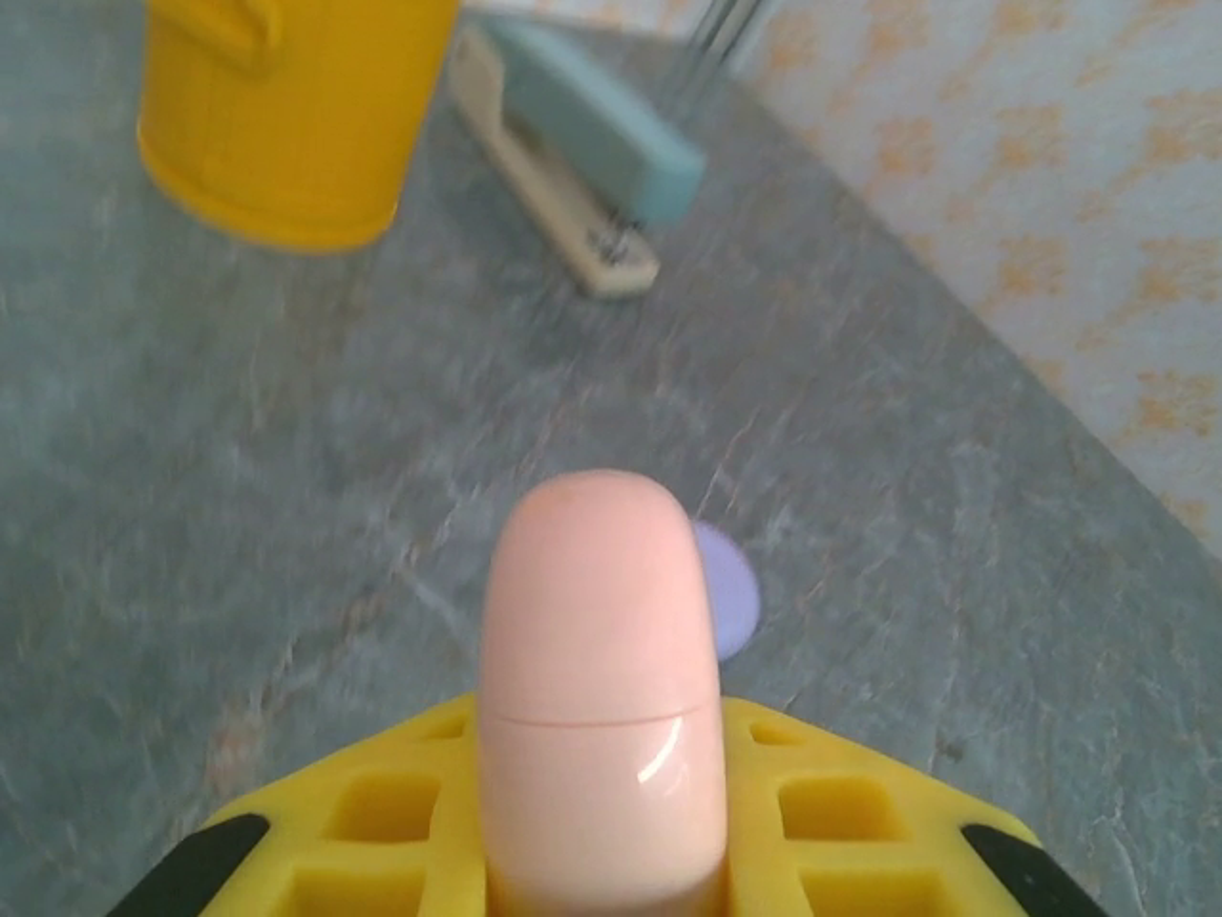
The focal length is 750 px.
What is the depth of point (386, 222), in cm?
29.3
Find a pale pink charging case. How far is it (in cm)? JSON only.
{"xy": [600, 692], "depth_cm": 5.5}
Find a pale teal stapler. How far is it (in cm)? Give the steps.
Location: (600, 170)
Endpoints: (520, 196), (624, 84)
Span in pixels = sqrt((624 - 520)^2 + (196 - 84)^2) = 153 px
Physical span: about 6.8 cm
Distance from the camera = focal length * physical span / span in pixels = 750 * 6.8 / 153 = 33.3 cm
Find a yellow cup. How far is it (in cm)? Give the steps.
Location: (281, 106)
Endpoints: (140, 125), (421, 125)
Span in pixels = 421 - 140 = 281 px
Physical span: about 9.2 cm
Distance from the camera = focal length * physical span / span in pixels = 750 * 9.2 / 281 = 24.6 cm
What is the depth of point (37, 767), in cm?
14.8
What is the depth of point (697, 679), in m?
0.060
